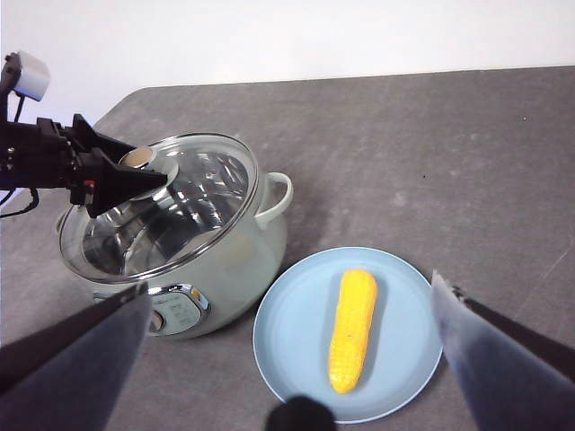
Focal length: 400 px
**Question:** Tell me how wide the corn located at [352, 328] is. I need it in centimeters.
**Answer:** 3.6 centimeters

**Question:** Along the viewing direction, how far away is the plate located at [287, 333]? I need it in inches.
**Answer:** 17.7 inches

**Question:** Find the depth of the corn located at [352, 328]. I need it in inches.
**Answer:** 15.8 inches

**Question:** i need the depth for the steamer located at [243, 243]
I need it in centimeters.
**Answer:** 42.1 centimeters

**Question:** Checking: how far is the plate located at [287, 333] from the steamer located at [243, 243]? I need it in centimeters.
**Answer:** 11.5 centimeters

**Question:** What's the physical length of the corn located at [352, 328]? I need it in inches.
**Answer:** 5.1 inches

